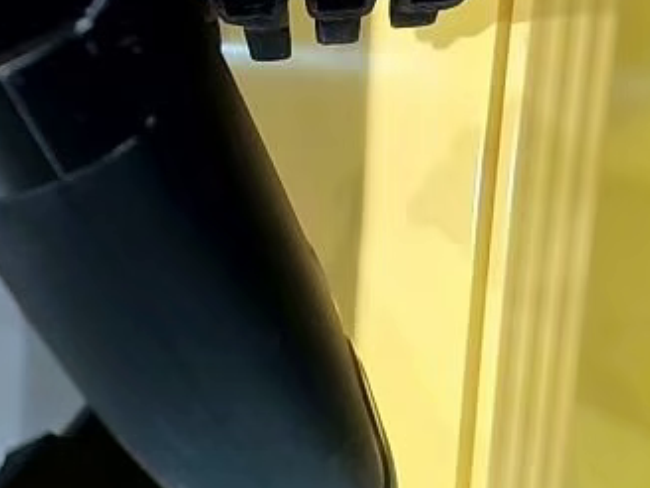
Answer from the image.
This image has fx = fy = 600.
* **the surface at (337, 10) distance from lens:** 140 mm
* **less depth (the surface at (282, 461) vs the surface at (149, 256)):** the surface at (149, 256)
* **range offset the surface at (532, 350) behind the surface at (300, 467):** 177 mm
* **point-to-point distance the surface at (337, 10)–the surface at (149, 256):** 100 mm
* **the surface at (282, 461) ↔ the surface at (561, 241) distance:** 204 mm
* **lens-to-surface at (561, 241) distance:** 257 mm
* **the surface at (478, 181) range from camera:** 236 mm
